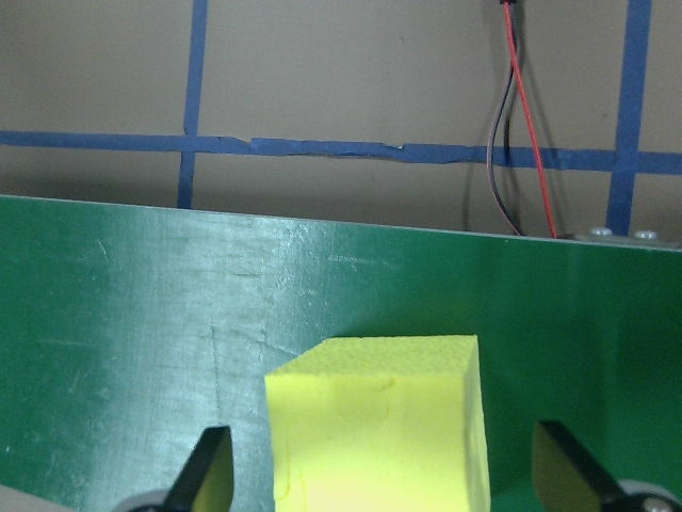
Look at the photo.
### Roughly how far is point 291,418 from point 519,440 in the actual scene, in centimeters?
8.9 centimeters

### quick check: point 201,493 or point 280,196 closer to cam?
point 201,493

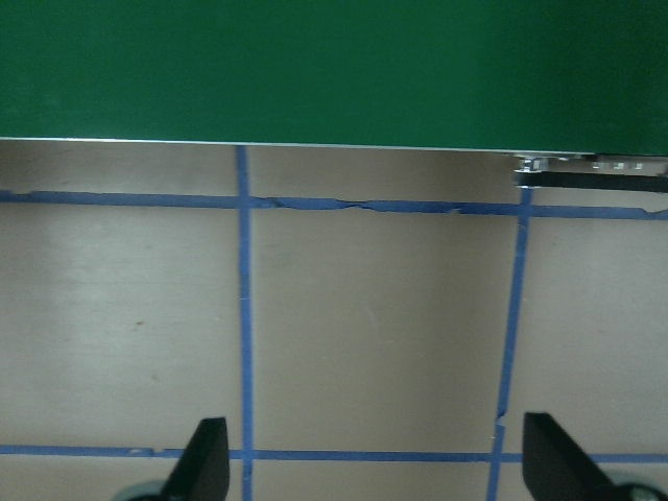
### Roughly how far is point 394,381 from point 590,150 in the actual scene, in centimeters?
25.5 centimeters

### quick check: point 590,150 or point 627,295 closer to cam?
point 590,150

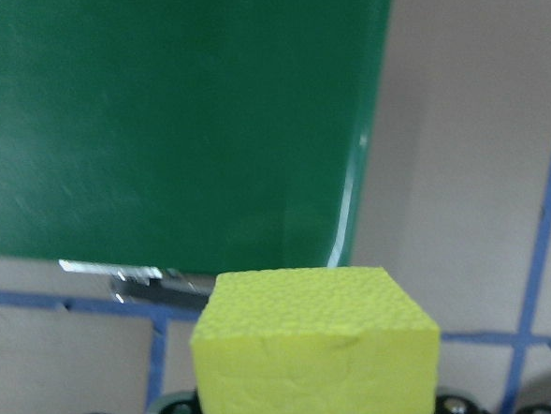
### Roughly how far is point 364,81 from point 222,393 in the actual scene, in centimeters?
14.4 centimeters

### quick check: point 465,381 or point 114,132 closer to cam?
point 114,132

